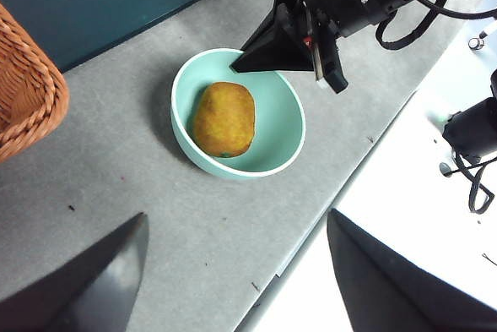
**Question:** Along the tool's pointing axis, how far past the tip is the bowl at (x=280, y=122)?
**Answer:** 232 mm

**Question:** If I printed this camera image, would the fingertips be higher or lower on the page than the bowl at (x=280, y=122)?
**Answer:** lower

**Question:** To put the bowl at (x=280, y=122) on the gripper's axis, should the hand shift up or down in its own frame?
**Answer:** down

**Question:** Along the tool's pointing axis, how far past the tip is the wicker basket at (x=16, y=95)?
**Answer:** 162 mm

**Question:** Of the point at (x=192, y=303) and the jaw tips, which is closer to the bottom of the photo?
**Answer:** the point at (x=192, y=303)

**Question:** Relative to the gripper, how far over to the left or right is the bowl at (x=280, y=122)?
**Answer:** right by 37 mm

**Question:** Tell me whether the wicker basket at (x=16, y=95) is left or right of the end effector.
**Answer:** left

